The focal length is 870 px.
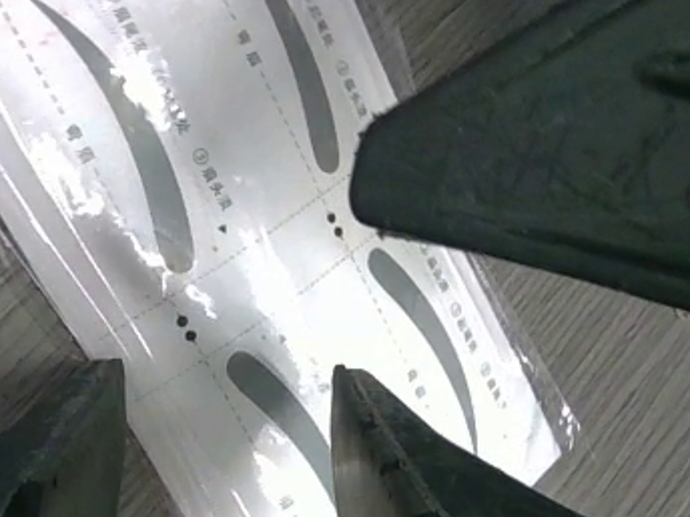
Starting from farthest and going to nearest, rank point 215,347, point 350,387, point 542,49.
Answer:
1. point 215,347
2. point 350,387
3. point 542,49

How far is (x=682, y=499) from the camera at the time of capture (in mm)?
233

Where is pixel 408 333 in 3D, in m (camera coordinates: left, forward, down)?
(-0.012, 0.183, 0.016)

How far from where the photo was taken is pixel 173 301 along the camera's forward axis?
0.154 m

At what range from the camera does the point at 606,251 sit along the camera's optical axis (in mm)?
101

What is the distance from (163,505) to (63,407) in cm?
4.6

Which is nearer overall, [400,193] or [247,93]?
[400,193]

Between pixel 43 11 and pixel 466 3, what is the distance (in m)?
0.091

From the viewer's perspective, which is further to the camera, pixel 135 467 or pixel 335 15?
pixel 335 15

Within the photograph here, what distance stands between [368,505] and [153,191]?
7.2cm

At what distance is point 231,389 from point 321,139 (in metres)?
0.052

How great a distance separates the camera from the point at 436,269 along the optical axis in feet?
0.613

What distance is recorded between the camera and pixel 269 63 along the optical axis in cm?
16.4

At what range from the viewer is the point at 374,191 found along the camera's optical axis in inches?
4.18

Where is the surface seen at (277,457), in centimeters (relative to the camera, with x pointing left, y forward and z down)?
(1.3, 16.7, 3.9)

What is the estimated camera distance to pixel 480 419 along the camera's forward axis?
0.639 feet

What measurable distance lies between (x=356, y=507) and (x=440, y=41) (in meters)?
0.106

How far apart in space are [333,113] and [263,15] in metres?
0.023

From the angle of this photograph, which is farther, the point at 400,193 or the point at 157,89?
the point at 157,89

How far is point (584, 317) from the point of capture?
21.2 centimetres

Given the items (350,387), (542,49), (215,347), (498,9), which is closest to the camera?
(542,49)

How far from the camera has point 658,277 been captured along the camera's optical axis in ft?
0.324

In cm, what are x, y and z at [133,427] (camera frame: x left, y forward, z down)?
(3.8, 15.0, 3.0)
